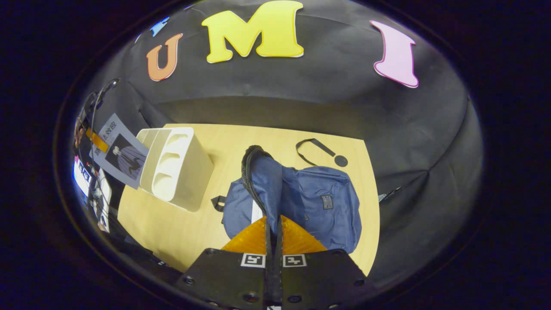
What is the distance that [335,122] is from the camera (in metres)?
0.515

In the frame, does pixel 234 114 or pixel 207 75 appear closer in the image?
pixel 207 75

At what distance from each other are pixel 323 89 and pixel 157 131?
59.7 centimetres

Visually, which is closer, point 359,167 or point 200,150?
point 200,150

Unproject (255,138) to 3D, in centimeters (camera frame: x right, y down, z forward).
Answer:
(-7.5, -14.7, 60.0)

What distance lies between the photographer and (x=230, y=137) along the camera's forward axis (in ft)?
2.019

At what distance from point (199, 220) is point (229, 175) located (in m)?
0.216

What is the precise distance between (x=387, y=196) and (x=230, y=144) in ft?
3.808

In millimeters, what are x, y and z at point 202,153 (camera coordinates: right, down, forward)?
(-231, -54, 427)

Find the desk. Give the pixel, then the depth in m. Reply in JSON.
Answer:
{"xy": [172, 228], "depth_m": 0.379}

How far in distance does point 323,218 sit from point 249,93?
0.542 m

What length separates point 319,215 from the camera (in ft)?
1.156

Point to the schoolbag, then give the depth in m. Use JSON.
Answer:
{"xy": [318, 202], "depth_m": 0.374}

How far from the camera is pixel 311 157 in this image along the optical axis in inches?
20.65

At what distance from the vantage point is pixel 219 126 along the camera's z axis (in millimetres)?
667

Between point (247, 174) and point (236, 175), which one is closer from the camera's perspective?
point (247, 174)

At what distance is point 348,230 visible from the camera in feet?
1.049

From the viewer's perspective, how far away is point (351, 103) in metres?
0.407

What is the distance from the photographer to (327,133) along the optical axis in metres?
0.591
